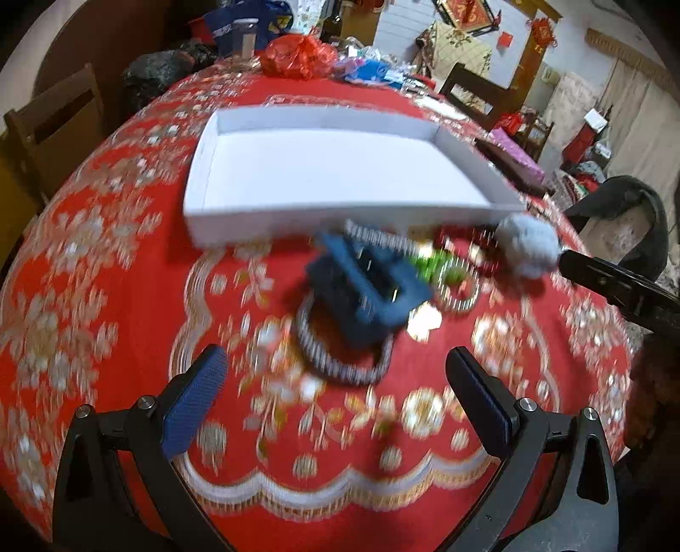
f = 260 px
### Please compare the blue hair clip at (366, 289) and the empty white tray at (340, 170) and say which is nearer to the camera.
the blue hair clip

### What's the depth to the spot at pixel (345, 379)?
roughly 132 mm

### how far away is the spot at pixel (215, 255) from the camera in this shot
roughly 169 mm

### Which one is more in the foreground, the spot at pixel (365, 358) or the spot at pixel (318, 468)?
the spot at pixel (318, 468)

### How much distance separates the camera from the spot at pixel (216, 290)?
roughly 153 mm

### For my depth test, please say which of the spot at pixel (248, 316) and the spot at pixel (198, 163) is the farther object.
the spot at pixel (198, 163)

